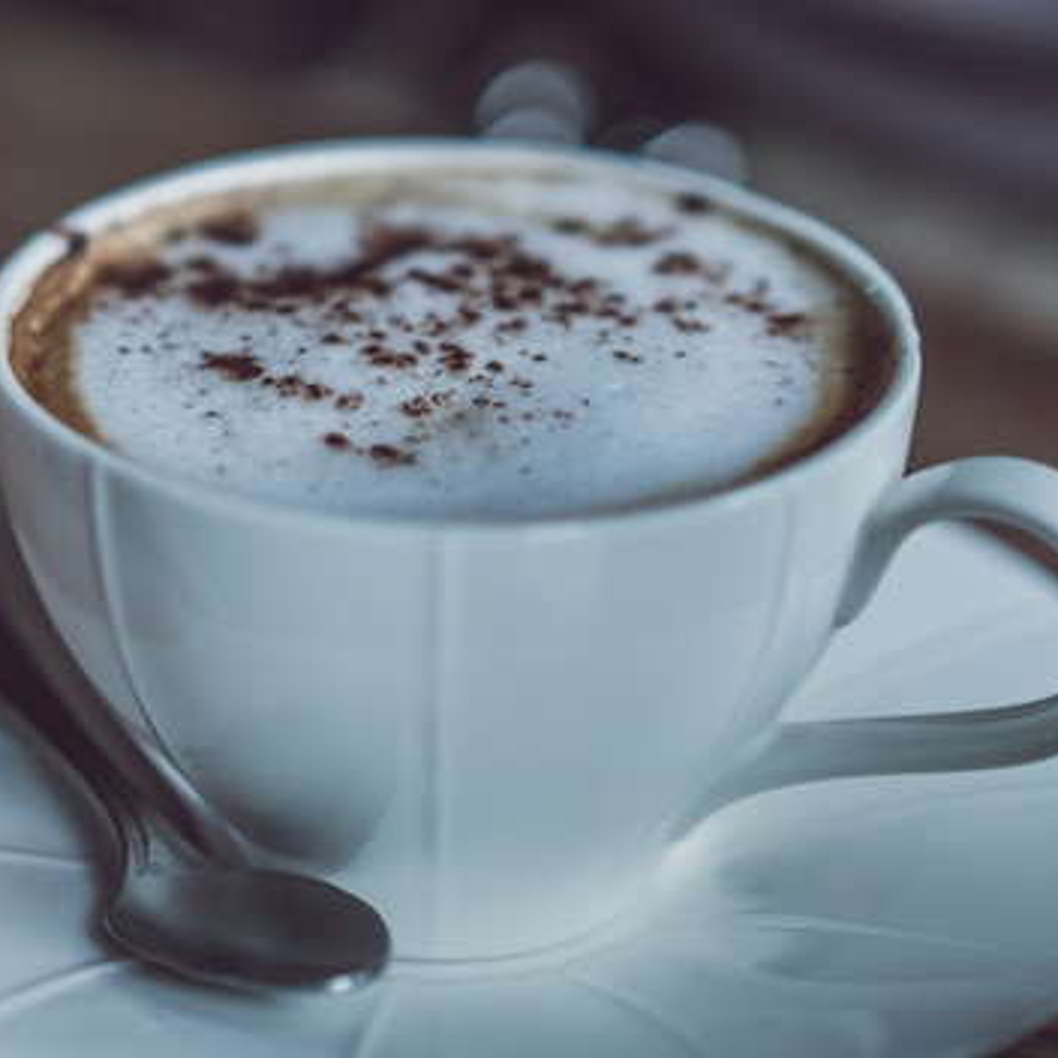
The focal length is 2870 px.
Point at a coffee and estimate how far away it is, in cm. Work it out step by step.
Pixel: (455, 344)
Edges: (10, 338), (894, 344)
Apparent size = sqrt((894 - 10)^2 + (344 - 338)^2) = 884 px
Physical size ≈ 9.5 cm
Depth = focal length * physical size / apparent size = 2870 * 9.5 / 884 = 30.8 cm
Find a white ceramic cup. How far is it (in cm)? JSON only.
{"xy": [515, 629], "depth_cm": 26.8}
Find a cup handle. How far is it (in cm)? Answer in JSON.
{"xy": [975, 728], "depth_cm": 29.2}
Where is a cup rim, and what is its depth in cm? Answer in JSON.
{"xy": [431, 154], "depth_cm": 35.6}
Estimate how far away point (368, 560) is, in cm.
26.4
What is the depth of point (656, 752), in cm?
28.7
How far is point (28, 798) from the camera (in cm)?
31.2
